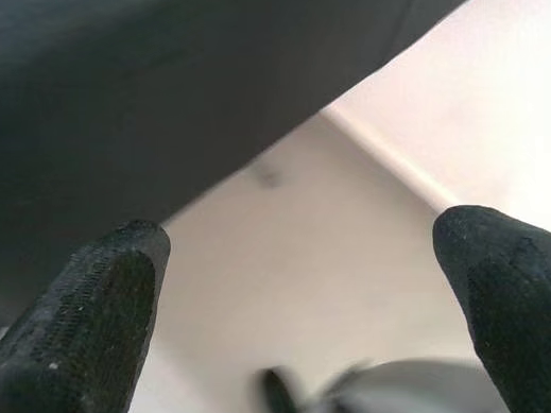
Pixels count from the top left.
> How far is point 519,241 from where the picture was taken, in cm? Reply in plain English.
7.6 cm or so.
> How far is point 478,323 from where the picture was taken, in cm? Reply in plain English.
8.2 cm or so.
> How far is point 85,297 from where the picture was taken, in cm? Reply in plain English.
6.7 cm or so.
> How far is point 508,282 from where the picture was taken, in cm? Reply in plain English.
7.4 cm or so.
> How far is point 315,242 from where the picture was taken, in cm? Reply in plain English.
87.5 cm or so.
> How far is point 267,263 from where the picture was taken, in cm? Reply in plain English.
84.9 cm or so.
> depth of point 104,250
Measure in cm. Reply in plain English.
Its depth is about 7.7 cm.
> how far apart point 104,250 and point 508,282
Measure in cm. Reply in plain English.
roughly 7.0 cm
